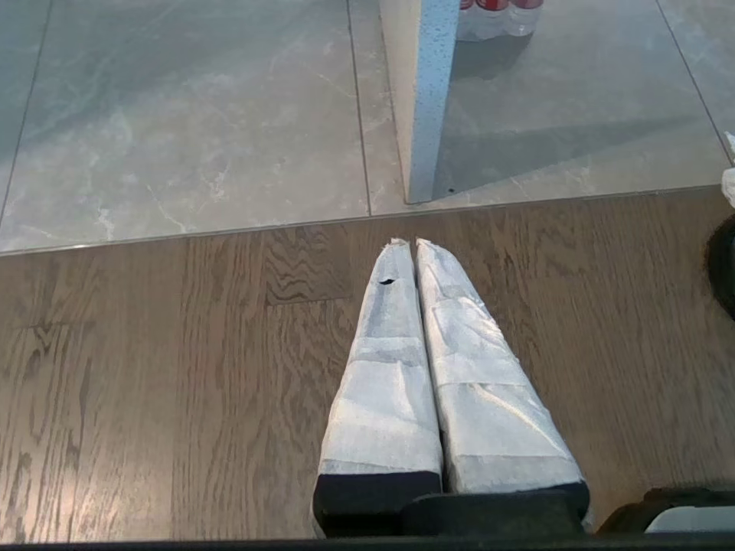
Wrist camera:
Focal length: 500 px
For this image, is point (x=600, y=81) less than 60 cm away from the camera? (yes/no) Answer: No.
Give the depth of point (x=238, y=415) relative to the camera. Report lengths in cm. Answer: Approximately 68.6 cm.
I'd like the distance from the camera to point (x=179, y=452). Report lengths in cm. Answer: Approximately 66.9 cm.
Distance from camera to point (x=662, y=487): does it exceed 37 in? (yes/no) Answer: No.
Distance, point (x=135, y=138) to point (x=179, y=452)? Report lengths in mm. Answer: Approximately 559 mm.
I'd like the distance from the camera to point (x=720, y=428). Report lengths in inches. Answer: Approximately 26.2 in.
